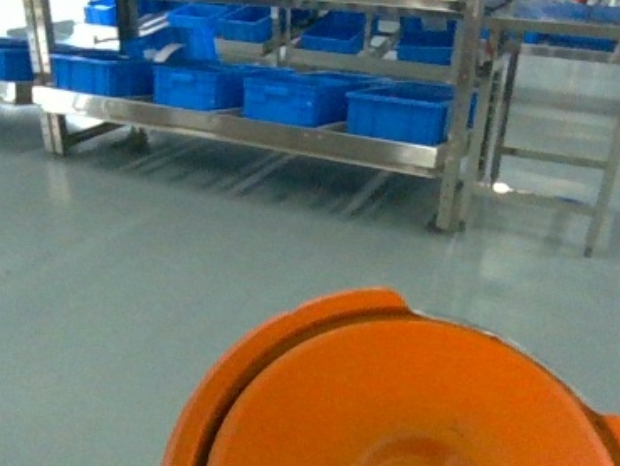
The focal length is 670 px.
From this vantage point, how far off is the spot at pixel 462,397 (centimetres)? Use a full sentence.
Looking through the camera, the spot at pixel 462,397 is about 6.7 centimetres away.
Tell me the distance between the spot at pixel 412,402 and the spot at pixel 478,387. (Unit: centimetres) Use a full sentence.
The actual distance between the spot at pixel 412,402 and the spot at pixel 478,387 is close to 0.7 centimetres.
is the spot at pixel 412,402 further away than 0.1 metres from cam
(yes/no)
No
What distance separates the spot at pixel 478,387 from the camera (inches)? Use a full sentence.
The estimated depth of the spot at pixel 478,387 from the camera is 2.7 inches.
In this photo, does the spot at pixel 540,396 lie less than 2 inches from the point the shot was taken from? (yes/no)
No
